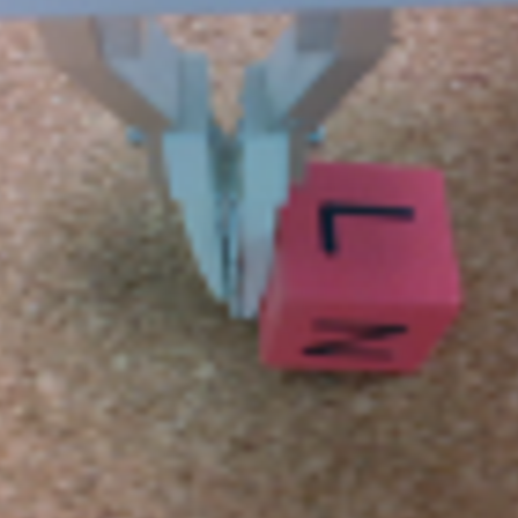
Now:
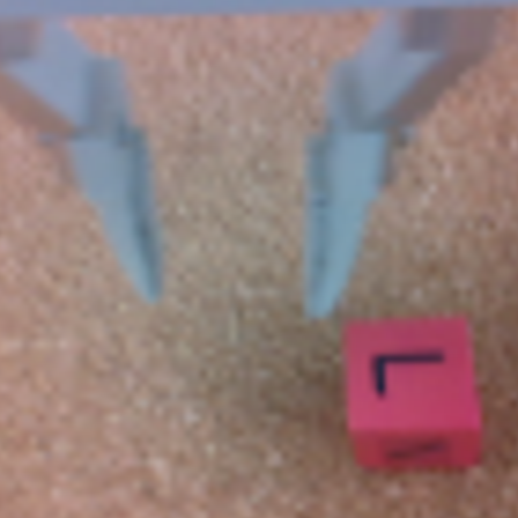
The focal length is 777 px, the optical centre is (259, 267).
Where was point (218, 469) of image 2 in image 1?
[127, 386]
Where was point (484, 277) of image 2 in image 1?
[474, 139]
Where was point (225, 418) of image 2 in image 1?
[138, 320]
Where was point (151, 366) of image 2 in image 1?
[41, 260]
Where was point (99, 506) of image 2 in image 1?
out of view
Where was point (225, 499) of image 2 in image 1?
[137, 424]
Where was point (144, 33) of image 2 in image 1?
out of view
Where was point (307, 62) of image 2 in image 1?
out of view
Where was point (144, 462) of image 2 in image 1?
[27, 381]
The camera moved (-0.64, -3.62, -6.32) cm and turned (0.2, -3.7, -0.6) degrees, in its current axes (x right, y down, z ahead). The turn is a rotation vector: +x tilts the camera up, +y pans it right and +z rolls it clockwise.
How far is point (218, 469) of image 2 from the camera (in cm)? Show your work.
Match in image 1: (127, 386)
Lens distortion: small
With the camera's turn undone = (127, 386) rotated by (-0.2, 3.7, 0.6) degrees = (177, 387)
Shift in y = 387 − 469 = -82 px
Pixels from centre = 387 − 267 = 120 px
Depth = (focal length × move down − pixels from centre × move ahead) / shift = (777 × (-3.62) − 120 × (-6.32)) / (-82) = (-2812.74 − (-758.4)) / (-82) = -2054.34 / (-82) = 25.1 cm
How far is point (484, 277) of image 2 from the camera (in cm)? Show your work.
Match in image 1: (474, 139)
Lens distortion: small
With the camera's turn undone = (474, 139) rotated by (-0.2, 3.7, 0.6) degrees = (530, 142)
Shift in y = 142 − 277 = -135 px
Pixels from centre = 142 − 267 = -125 px
Depth = (focal length × move down − pixels from centre × move ahead) / shift = (777 × (-3.62) − (-125) × (-6.32)) / (-135) = (-2812.74 − 790) / (-135) = -3602.74 / (-135) = 26.7 cm
